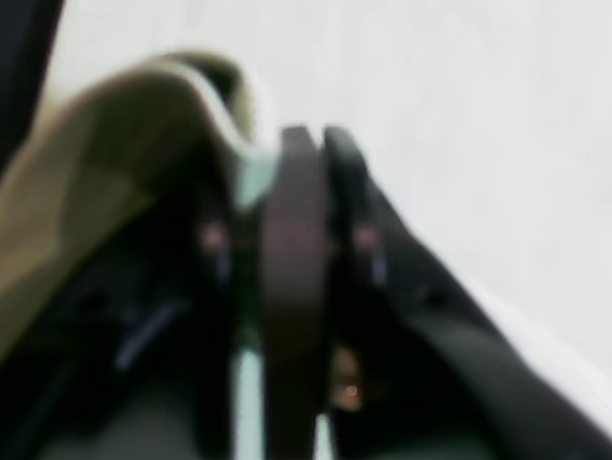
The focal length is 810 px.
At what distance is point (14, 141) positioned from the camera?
124mm

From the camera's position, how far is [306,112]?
0.471 ft

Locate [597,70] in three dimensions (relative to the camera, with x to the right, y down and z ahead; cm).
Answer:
(5.9, -3.2, 16.5)

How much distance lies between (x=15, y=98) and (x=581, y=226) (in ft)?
0.346

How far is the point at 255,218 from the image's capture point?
3.74 inches

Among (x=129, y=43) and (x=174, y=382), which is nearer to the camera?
(x=174, y=382)

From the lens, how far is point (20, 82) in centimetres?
12.8

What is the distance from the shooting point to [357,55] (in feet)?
0.489

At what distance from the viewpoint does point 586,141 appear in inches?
6.33

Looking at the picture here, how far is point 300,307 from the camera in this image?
0.091 metres

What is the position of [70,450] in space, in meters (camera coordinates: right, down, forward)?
(-0.020, 0.019, 0.069)

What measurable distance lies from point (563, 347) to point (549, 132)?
0.135 ft

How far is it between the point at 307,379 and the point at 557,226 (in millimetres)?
80

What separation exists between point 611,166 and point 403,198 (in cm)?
4.6

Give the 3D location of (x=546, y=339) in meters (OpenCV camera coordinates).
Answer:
(0.044, 0.020, 0.150)

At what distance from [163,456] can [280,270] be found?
2.4 centimetres

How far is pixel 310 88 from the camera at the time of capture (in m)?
0.145

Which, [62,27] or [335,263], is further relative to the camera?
[62,27]

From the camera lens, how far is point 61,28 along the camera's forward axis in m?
0.132

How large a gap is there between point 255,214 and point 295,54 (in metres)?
0.058
